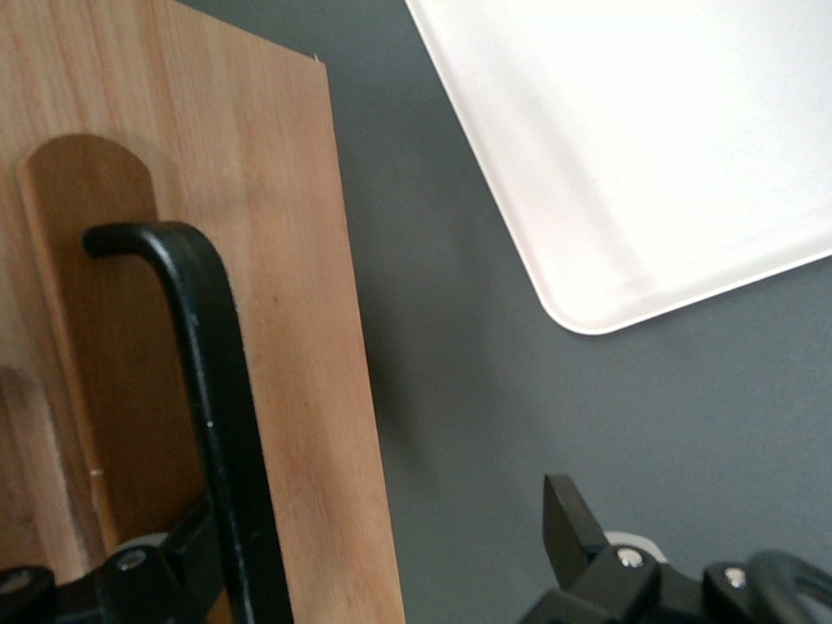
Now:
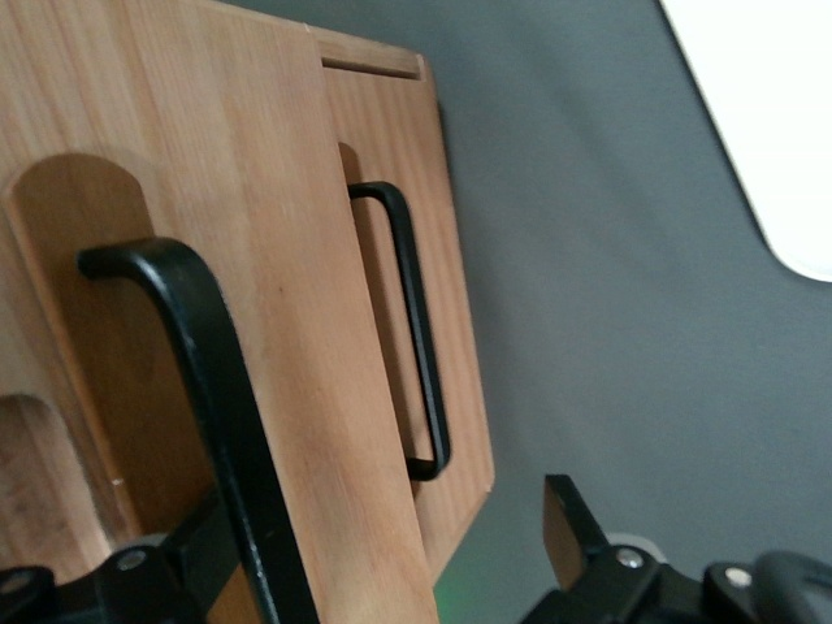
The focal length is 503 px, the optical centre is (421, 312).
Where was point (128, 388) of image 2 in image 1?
moved
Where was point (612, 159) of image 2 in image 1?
[433, 227]
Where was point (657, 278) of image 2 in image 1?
[471, 328]
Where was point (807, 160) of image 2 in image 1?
[566, 236]
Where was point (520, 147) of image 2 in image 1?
[366, 214]
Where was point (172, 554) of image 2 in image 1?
on the gripper
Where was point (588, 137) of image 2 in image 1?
[415, 209]
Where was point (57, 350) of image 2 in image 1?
moved
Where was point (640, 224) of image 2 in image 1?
[456, 282]
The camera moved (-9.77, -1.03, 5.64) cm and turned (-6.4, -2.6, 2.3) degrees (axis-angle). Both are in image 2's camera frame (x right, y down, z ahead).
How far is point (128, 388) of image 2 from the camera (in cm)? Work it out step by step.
Same point in image 1: it moved, so can't triangulate
Estimated depth ≈ 12.8 cm
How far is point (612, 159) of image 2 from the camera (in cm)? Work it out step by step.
Same point in image 1: (433, 227)
Lens distortion: small
Without the rotation = (433, 227) rotated by (6.4, 2.6, -2.3) degrees = (452, 167)
Disparity in x = 452 − 612 = -160 px
Pixels from centre = 452 − 421 = 31 px
Depth = (focal length × move right − pixels from centre × move ahead) / disparity = (503 × (-9.77) − 31 × 5.64) / (-160) = (-4914.31 − 174.84) / (-160) = -5089.15 / (-160) = 31.8 cm
